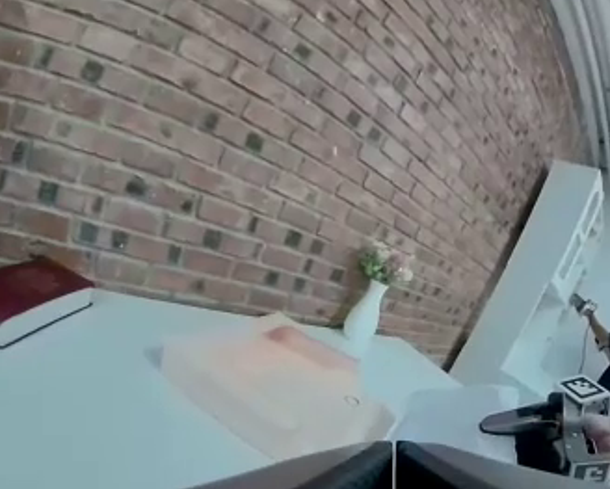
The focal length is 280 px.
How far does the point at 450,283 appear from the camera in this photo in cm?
125.2

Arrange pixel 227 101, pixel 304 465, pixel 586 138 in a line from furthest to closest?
pixel 586 138 → pixel 227 101 → pixel 304 465

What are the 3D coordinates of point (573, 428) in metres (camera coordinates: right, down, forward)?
(0.343, 0.235, 0.201)

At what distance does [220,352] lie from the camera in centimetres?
51.9

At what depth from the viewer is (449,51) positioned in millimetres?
859

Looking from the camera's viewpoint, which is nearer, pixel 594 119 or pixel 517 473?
pixel 517 473

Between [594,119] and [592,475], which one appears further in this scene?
[594,119]

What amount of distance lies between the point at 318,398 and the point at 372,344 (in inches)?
19.10

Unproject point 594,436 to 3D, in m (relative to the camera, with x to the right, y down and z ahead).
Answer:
(0.367, 0.241, 0.179)

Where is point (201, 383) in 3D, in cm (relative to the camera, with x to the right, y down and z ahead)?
(-17.0, 20.4, 41.0)

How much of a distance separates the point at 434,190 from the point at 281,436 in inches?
39.09

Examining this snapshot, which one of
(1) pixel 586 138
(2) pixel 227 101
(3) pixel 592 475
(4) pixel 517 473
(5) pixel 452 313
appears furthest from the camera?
(1) pixel 586 138

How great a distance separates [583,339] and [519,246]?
4.494 ft

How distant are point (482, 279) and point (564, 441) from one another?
1374mm

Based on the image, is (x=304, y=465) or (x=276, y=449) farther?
(x=276, y=449)

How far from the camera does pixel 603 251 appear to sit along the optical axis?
5.367ft

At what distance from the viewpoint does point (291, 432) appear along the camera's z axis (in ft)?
1.131

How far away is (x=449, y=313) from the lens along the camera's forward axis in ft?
4.336

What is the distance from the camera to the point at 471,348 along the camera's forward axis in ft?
4.435

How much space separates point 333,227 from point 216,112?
44.6 cm

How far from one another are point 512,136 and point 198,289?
148.5 cm

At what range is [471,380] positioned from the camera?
4.182 feet

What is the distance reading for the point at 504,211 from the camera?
1287 mm
